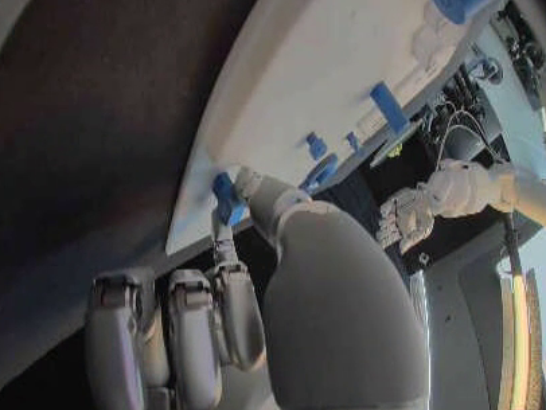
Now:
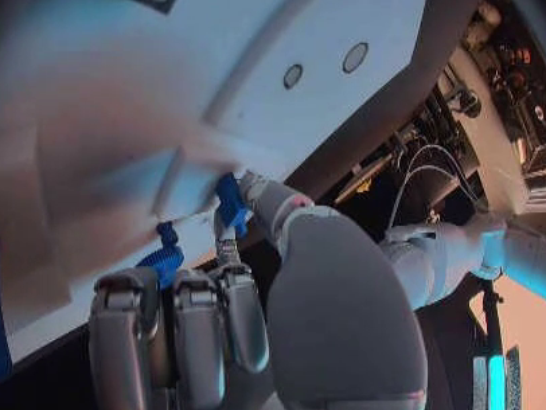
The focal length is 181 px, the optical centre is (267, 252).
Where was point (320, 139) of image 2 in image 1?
[404, 104]
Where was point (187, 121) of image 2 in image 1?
[392, 89]
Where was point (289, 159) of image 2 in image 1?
hidden
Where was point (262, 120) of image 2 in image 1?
[402, 93]
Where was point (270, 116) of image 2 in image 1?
[404, 92]
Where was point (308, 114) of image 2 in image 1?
[410, 92]
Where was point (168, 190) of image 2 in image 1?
[373, 113]
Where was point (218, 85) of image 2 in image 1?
[403, 80]
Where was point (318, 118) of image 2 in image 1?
[410, 94]
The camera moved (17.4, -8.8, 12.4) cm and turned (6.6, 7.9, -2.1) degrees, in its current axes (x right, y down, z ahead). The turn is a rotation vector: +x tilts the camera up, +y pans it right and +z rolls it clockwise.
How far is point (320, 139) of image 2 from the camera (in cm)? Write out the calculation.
Same point in image 1: (404, 104)
Lens distortion: too large to triangulate
Estimated depth ≈ 17.5 cm
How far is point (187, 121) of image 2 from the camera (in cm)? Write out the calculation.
Same point in image 1: (392, 89)
Lens distortion: too large to triangulate
Estimated depth ≈ 7.2 cm
